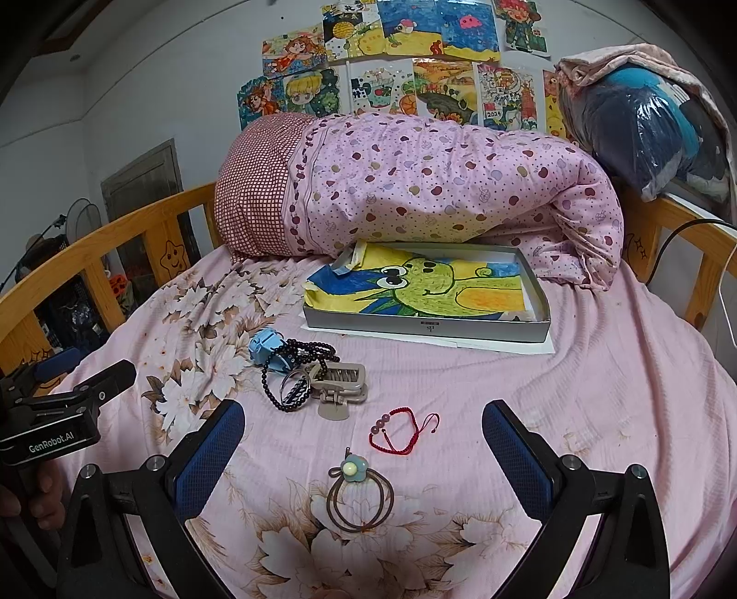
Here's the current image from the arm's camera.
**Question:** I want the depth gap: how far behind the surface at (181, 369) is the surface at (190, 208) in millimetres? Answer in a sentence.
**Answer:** Depth-wise, the surface at (190, 208) exceeds the surface at (181, 369) by 277 mm.

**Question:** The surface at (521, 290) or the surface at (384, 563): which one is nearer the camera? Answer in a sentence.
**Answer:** In the comparison between the surface at (521, 290) and the surface at (384, 563), the closer to the camera is the surface at (384, 563).

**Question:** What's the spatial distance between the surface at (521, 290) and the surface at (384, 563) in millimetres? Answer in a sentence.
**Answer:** The surface at (521, 290) and the surface at (384, 563) are 444 mm apart.

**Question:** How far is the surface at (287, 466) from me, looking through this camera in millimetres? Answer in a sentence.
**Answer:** Looking through the camera, the surface at (287, 466) is about 230 mm away.

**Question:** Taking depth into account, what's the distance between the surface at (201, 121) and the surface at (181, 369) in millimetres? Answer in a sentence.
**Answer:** The real-world distance between the surface at (201, 121) and the surface at (181, 369) is approximately 1412 mm.

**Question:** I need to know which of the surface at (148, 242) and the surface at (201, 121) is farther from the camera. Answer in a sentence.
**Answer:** Between the surface at (148, 242) and the surface at (201, 121), the object deeper in the scene is the surface at (201, 121).

